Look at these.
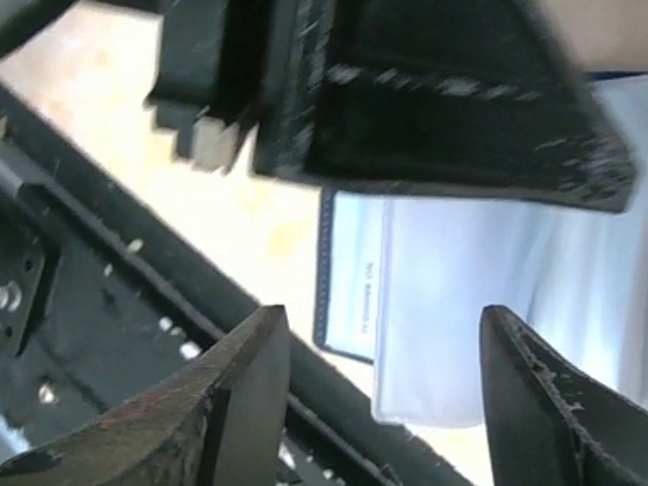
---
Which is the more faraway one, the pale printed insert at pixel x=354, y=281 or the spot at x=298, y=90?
The pale printed insert at pixel x=354, y=281
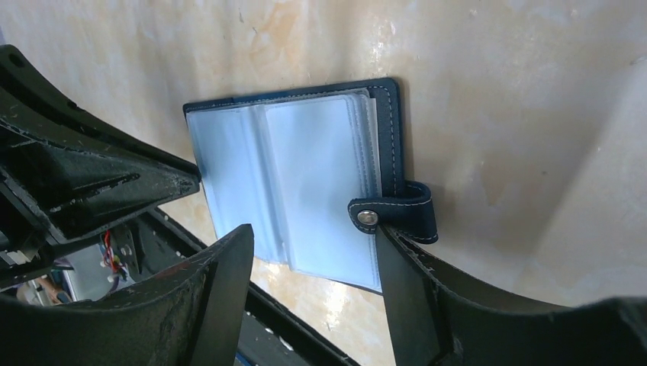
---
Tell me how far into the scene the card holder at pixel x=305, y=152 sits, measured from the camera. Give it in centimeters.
16.1 cm
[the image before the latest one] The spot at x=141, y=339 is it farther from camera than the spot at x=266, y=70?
Yes
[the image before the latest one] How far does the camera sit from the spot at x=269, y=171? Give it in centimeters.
13.8 cm
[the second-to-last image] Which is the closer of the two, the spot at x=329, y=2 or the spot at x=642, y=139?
The spot at x=329, y=2
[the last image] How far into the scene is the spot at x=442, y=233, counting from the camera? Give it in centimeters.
13.7 cm
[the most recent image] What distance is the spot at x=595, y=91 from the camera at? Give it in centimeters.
9.3 cm
